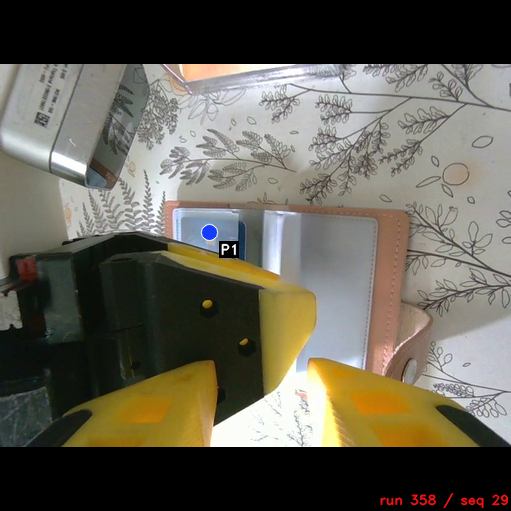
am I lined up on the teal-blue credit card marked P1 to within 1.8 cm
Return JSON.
{"answer": false}
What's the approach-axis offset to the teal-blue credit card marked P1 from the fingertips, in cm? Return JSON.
{"answer_cm": 10.9}
